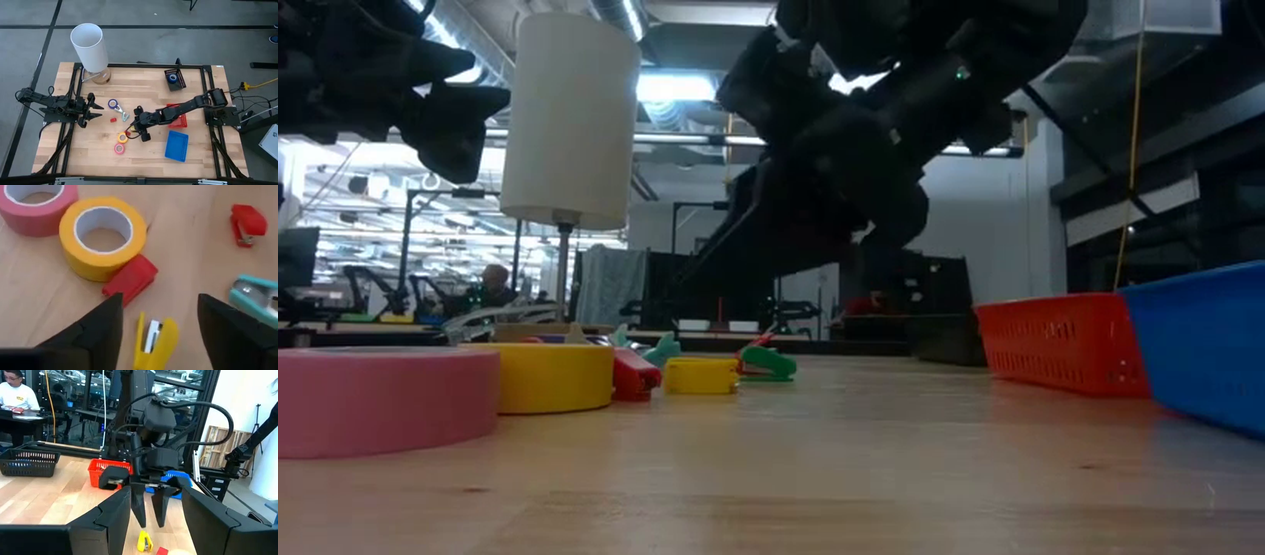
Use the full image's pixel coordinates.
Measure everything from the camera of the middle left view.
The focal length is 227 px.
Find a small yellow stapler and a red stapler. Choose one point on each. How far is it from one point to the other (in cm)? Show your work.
Small yellow stapler: at (153, 342), depth ≈ 13.7 cm
Red stapler: at (130, 279), depth ≈ 15.1 cm
Difference in the image plane ≈ 4.0 cm
Depth difference = 15.1 − 13.7 = 1.4 cm
Distance = √(difference in the image plane² + depth difference²) = √(4.0² + 1.4²) = 4.2 cm
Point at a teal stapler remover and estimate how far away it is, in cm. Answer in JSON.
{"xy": [256, 306], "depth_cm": 15.7}
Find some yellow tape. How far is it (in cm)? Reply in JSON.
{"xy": [102, 234], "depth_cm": 18.6}
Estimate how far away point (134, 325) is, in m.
0.153
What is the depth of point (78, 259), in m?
0.147
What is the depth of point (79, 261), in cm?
14.8
